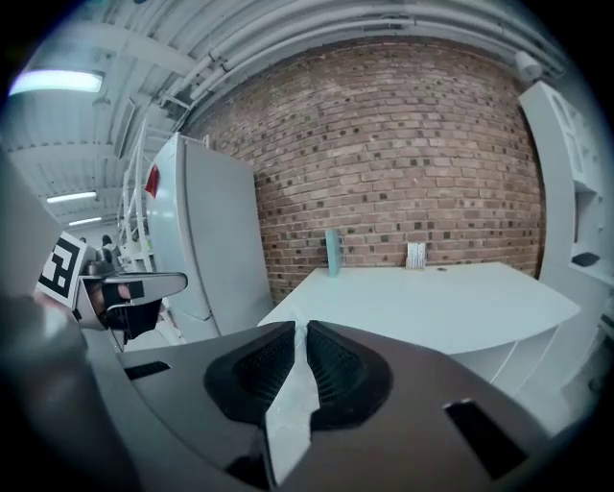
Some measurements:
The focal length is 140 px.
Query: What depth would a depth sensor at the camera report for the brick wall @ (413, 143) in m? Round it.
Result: about 0.57 m
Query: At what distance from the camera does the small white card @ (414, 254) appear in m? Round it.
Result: about 0.65 m
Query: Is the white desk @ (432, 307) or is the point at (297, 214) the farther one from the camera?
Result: the point at (297, 214)
